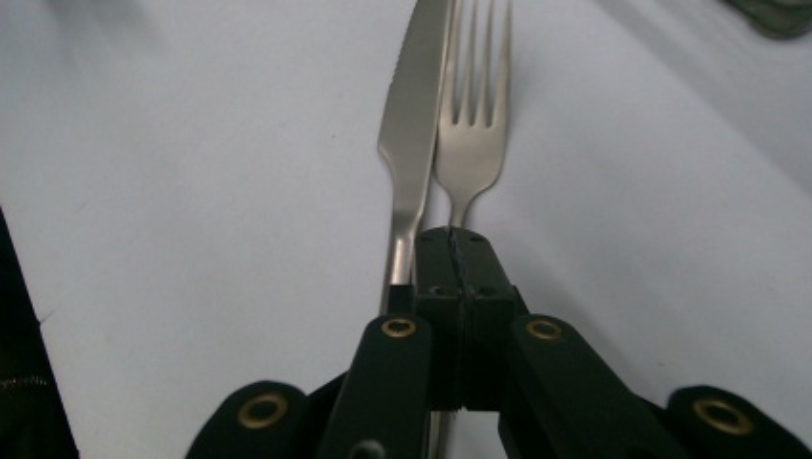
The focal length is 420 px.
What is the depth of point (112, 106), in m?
0.179
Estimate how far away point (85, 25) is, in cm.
19.7
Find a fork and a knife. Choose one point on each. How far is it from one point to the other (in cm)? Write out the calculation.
Fork: pixel (472, 144), depth ≈ 14.3 cm
Knife: pixel (412, 144), depth ≈ 14.6 cm
Offset in the image plane ≈ 2.0 cm
Depth offset = 14.6 − 14.3 = 0.3 cm
Total distance = √(offset in the image plane² + depth offset²) = √(2.0² + 0.3²) = 2.0 cm
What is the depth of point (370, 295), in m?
0.135
